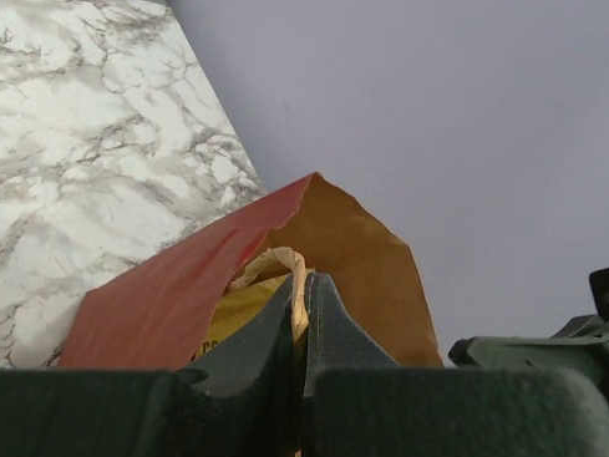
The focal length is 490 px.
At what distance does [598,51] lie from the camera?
544 mm

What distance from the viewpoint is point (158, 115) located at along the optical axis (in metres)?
0.624

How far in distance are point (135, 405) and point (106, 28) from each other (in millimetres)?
681

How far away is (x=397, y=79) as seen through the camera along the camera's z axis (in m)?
0.661

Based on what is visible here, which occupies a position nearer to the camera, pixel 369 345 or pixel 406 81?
pixel 369 345

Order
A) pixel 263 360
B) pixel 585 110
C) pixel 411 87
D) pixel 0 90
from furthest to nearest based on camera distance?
pixel 411 87 > pixel 585 110 > pixel 0 90 > pixel 263 360

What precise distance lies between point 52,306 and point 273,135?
44.2 centimetres

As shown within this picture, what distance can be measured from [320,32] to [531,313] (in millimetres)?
491

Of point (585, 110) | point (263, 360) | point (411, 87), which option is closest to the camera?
point (263, 360)

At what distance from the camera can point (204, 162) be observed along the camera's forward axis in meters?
0.657

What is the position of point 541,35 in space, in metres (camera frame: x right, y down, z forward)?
(0.286, -0.233, 0.569)

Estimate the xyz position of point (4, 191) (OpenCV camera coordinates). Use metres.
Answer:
(-0.256, -0.032, 0.426)

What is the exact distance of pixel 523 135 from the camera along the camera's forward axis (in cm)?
60.2

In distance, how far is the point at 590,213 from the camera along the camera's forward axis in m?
0.584

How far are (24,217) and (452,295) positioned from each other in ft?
1.758

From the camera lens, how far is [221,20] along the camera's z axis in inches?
30.26

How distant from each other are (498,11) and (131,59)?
46.4 centimetres

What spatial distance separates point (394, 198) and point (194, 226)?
286mm

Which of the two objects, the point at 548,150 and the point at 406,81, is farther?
the point at 406,81

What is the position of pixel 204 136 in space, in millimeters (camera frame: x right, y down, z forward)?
(-137, -128, 681)

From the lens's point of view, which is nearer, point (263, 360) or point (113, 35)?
point (263, 360)

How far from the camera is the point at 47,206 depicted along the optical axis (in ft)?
1.479

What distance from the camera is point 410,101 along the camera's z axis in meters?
0.660
